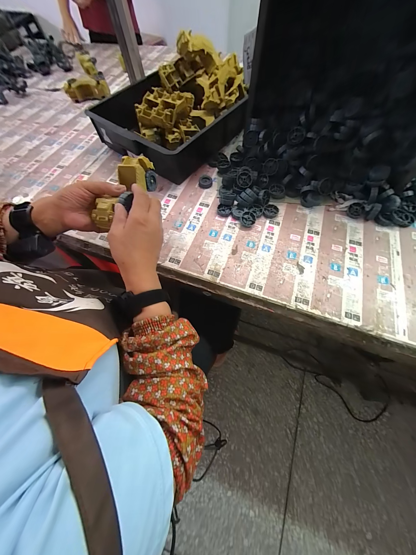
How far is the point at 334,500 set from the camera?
0.763 meters

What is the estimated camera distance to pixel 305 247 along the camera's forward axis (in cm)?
47.0

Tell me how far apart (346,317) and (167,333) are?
13.55 inches

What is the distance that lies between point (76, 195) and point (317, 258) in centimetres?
49.5

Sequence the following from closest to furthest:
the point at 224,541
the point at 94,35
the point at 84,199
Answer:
the point at 84,199 < the point at 224,541 < the point at 94,35

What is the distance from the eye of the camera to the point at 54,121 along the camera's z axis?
2.604ft

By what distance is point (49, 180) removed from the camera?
0.608 m

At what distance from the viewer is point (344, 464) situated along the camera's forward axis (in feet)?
2.652

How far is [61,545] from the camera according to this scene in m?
0.111

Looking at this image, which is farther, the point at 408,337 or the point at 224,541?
the point at 224,541

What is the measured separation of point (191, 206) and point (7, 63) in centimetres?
138.6

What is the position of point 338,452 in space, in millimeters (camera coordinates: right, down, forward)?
(539, 723, 827)

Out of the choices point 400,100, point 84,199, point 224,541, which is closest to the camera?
point 84,199

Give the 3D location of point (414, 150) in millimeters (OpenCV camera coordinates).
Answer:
(452, -278, 438)

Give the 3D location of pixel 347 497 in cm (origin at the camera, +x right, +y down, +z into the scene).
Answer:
(53.6, 84.3, 76.5)

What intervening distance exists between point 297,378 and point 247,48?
1.182 metres

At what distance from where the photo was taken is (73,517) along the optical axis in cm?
12.2

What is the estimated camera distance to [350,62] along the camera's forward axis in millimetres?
469

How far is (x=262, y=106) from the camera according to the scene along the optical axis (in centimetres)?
61.0

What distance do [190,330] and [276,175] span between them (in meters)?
0.482

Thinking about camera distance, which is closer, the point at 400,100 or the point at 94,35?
the point at 400,100

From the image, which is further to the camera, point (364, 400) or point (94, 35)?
point (94, 35)

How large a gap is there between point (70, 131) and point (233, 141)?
0.604 meters
